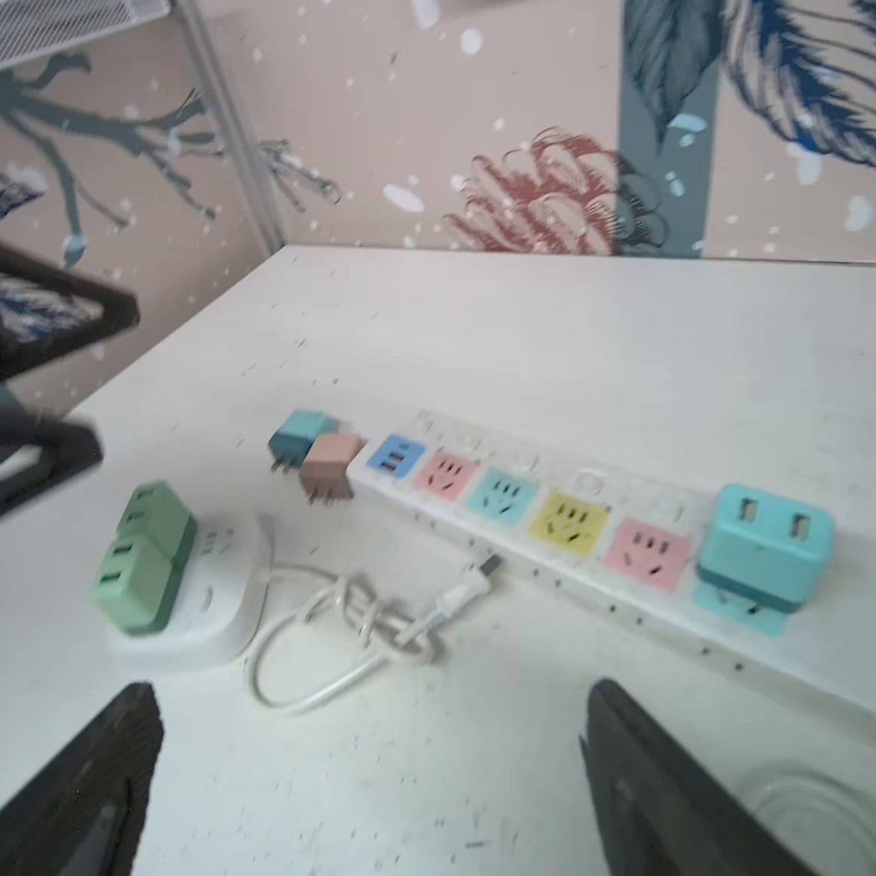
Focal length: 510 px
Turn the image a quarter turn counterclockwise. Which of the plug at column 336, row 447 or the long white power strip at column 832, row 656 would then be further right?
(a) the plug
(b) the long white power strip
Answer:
b
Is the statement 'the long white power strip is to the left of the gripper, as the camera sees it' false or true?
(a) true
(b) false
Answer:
b
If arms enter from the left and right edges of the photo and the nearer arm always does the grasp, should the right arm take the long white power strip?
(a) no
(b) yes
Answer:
b
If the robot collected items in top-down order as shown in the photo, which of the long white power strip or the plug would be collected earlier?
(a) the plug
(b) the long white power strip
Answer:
a
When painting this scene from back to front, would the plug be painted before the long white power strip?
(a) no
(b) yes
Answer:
b
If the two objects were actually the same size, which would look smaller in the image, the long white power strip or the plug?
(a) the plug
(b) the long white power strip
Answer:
a
